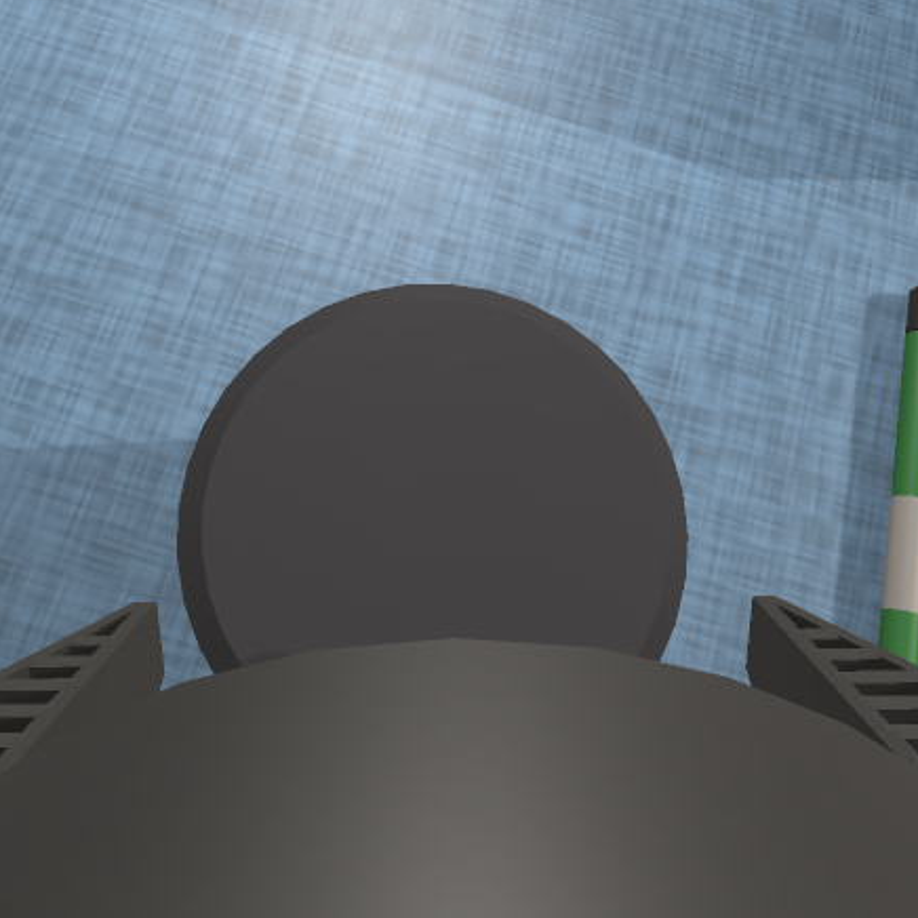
What's the left-right, up-down, front-back correction to get the jaws on pixel (617, 401)?
2.4 cm right, 1.2 cm up and 4.2 cm forward

Which way is the can at (430, 487) from the hand, and how far along each of the hand's axes?
0.3 cm left, 0.2 cm up and 3.3 cm forward

Left or right of the gripper: the pen at (912, 474)?
Right

What's the along-axis gap between the gripper tips and the pen at (912, 474)?
About 13.6 cm

